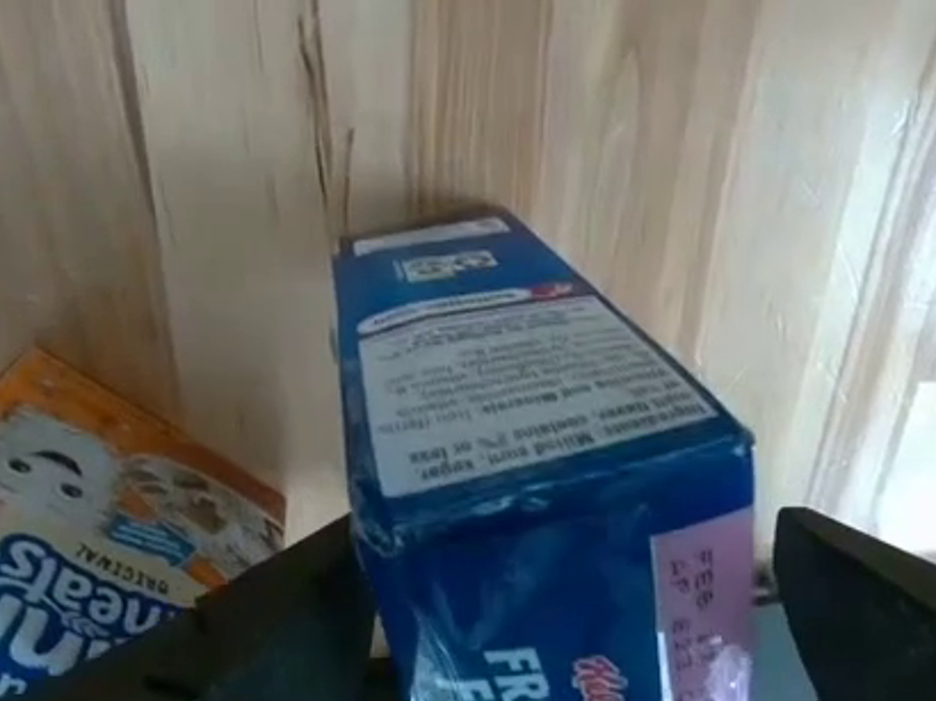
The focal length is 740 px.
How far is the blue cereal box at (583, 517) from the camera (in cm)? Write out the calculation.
True size: about 4.2 cm
Endpoints: (354, 532), (750, 507)
Apparent size = sqrt((750 - 354)^2 + (532 - 507)^2) = 397 px
Depth = focal length * true size / apparent size = 740 * 4.2 / 397 = 7.8 cm
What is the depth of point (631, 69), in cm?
17.4
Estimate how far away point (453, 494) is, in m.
0.074
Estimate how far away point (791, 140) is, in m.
0.191
